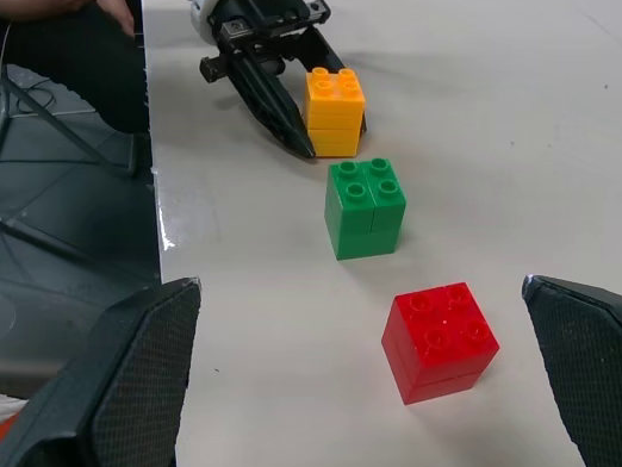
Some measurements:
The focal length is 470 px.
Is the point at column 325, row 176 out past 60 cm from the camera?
Nope

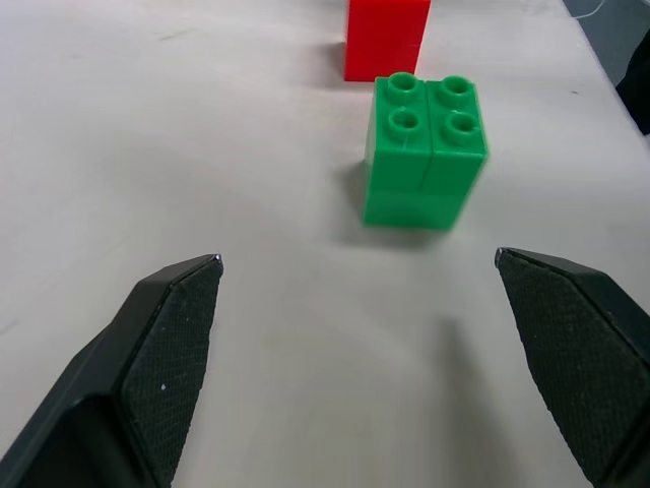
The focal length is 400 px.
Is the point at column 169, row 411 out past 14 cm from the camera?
Nope

